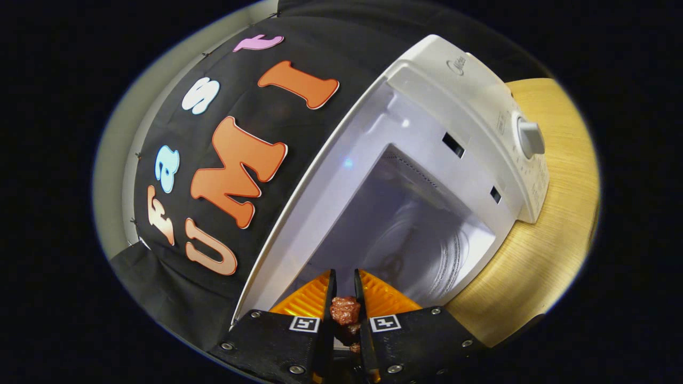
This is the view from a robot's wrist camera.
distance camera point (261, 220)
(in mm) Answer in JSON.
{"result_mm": 553}
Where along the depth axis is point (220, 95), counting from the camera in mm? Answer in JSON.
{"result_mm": 410}
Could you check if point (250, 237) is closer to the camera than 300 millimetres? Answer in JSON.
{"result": false}
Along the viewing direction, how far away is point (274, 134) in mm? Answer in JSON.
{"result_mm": 484}
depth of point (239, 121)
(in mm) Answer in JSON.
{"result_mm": 450}
